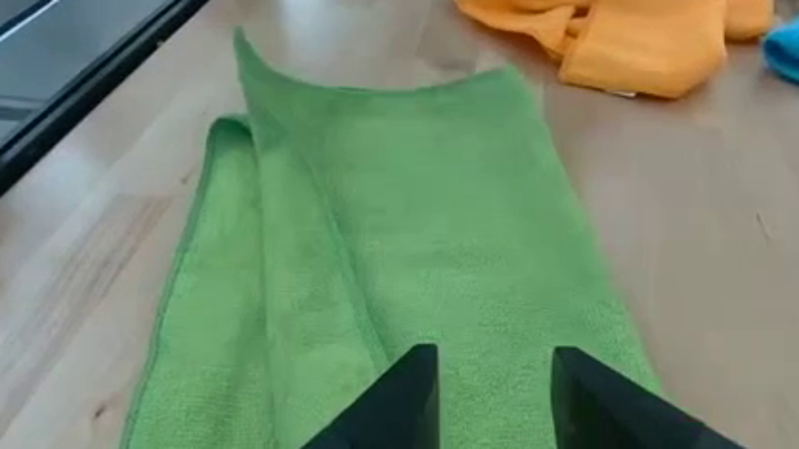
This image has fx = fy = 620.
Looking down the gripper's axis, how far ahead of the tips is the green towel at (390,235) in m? Roughly 0.188 m
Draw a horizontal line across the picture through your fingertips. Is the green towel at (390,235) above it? Yes
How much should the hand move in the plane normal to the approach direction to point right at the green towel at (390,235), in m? 0.041 m to the left; 0.030 m down
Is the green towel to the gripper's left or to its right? Left
